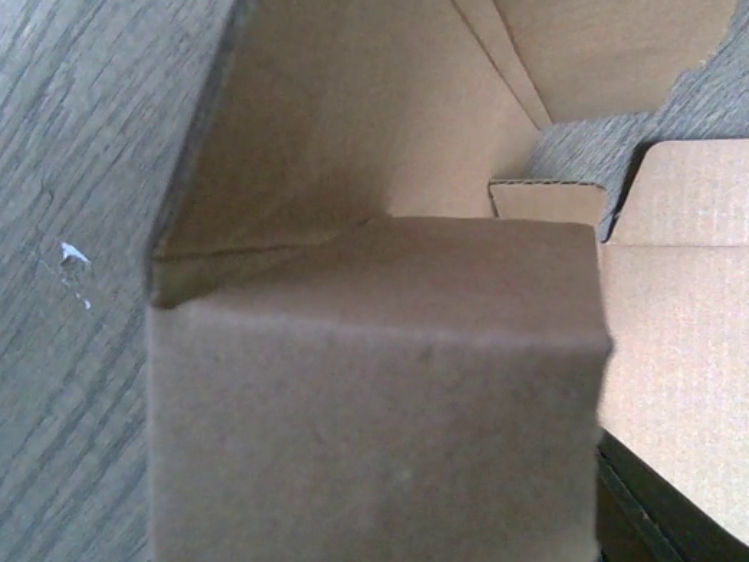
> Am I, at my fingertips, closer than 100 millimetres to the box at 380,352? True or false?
true
